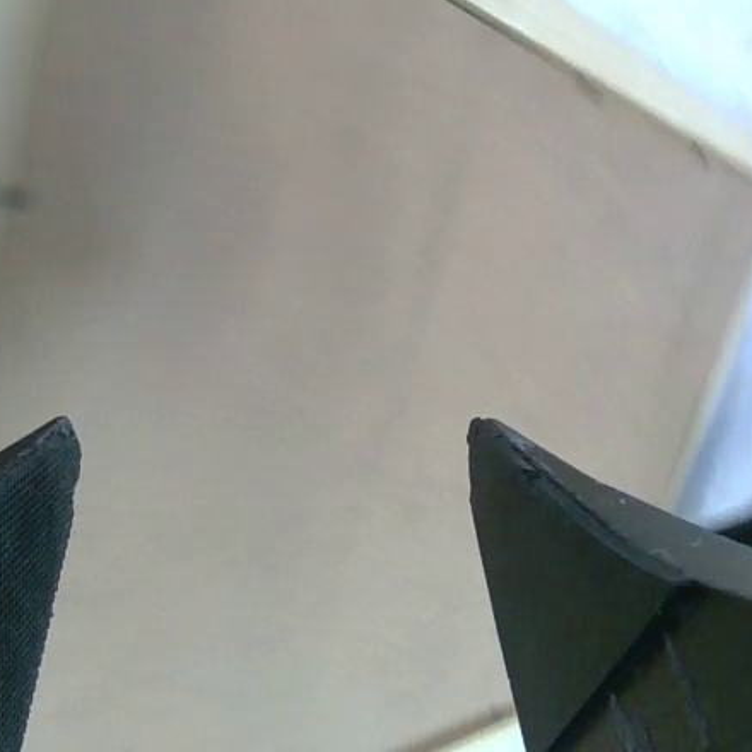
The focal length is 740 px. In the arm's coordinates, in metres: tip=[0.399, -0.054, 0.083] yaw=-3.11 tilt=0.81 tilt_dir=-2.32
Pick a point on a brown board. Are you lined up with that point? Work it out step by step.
Brown board: pixel (364, 240)
Where the gripper would land if lowered straight down: (127, 350)
Error right in the image ≈ 0.084 m
Error up in the image ≈ 0.021 m
Image right, in the arm's axes = (cos(yaw), sin(yaw)) = (cos(-3.11), sin(-3.11)) = (-1.000, -0.032)
Image up, in the arm's axes = (-sin(yaw), cos(yaw)) = (0.032, -1.000)
Move = error right × image right + error up × image up = 0.084 × (-1.000, -0.032) + 0.021 × (0.032, -1.000) = (-0.083, -0.024) m
Goal = tip + move = (0.399, -0.054) + (-0.083, -0.024) = (0.316, -0.078) m
Distance to move = √((-0.083)² + (-0.024)²) = 0.086 m
Lined up (within 0.02 m)? 0.086 ≥ 0.02, so no
